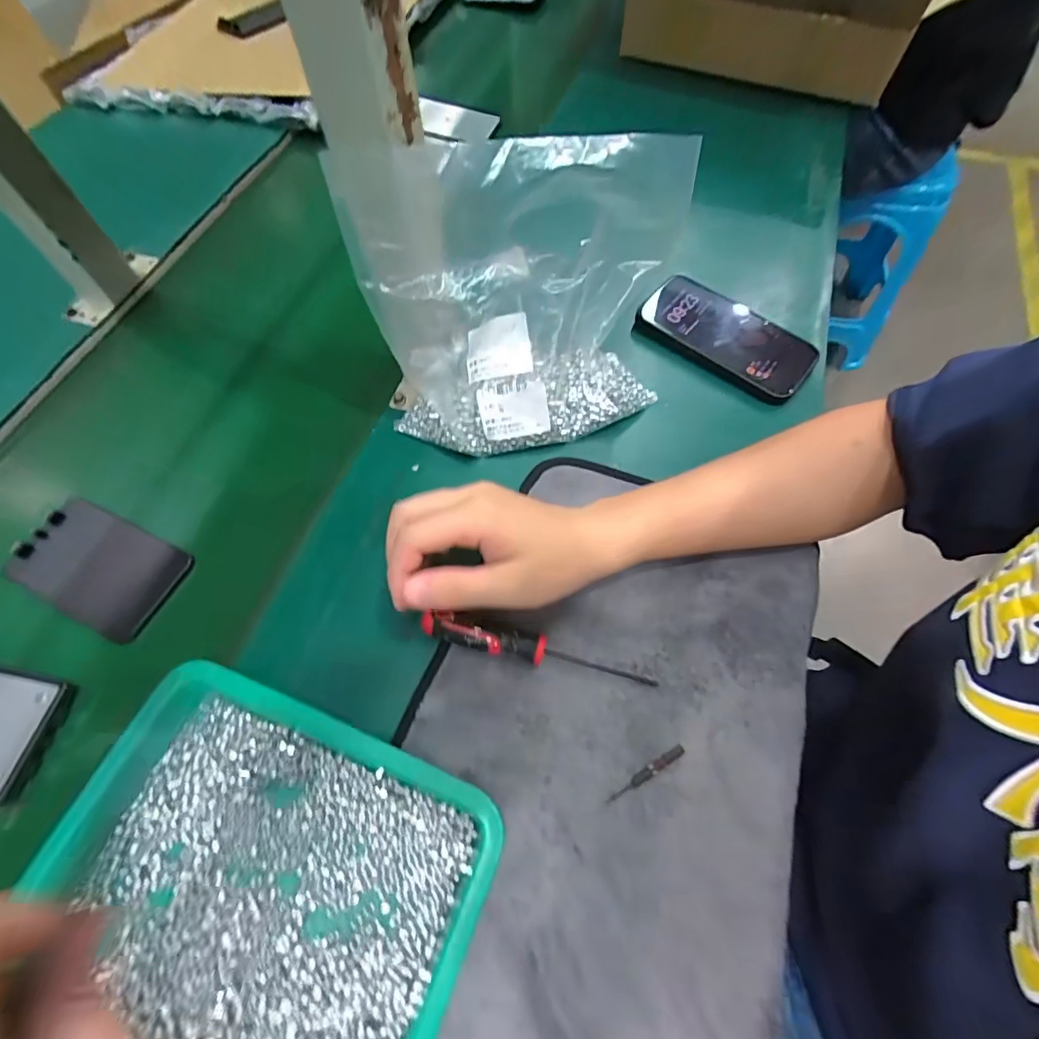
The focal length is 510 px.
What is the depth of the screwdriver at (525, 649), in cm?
32.2
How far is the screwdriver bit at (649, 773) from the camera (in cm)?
29.6
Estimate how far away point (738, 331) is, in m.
0.45
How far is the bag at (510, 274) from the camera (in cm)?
34.1
